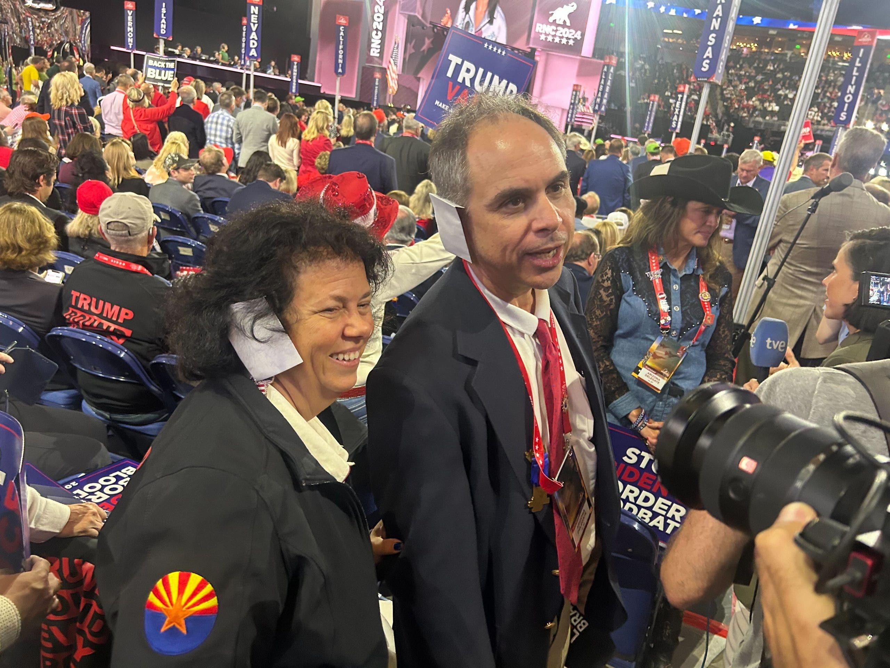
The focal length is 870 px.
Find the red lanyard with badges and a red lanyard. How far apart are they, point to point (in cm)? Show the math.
Red lanyard with badges: pixel (539, 456), depth ≈ 107.1 cm
Red lanyard: pixel (536, 431), depth ≈ 107.9 cm
Offset in the image plane ≈ 3.0 cm
Depth offset = 107.9 - 107.1 = 0.8 cm
Straight-line distance = √(offset in the image plane² + depth offset²) = √(3.0² + 0.8²) = 3.1 cm
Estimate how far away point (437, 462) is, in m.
1.021
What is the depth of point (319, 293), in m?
1.032
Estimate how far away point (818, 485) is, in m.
0.776
